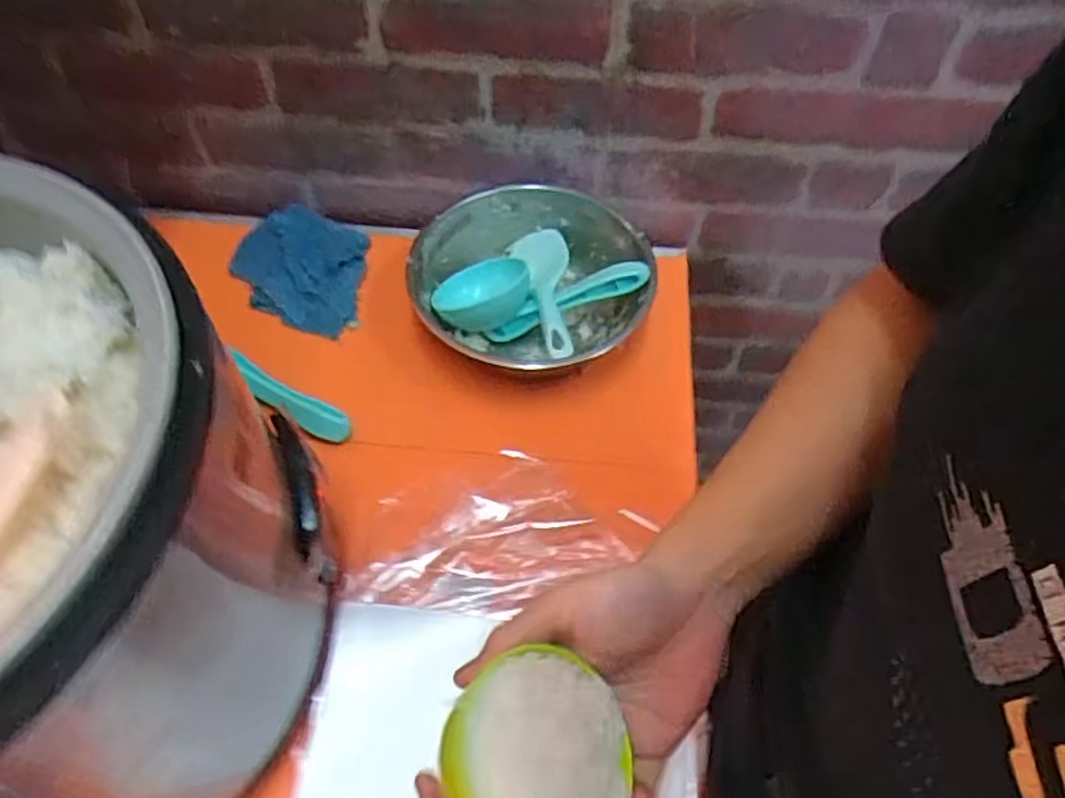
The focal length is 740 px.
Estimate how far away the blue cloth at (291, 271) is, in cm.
77.3
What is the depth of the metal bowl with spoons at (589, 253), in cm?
72.9
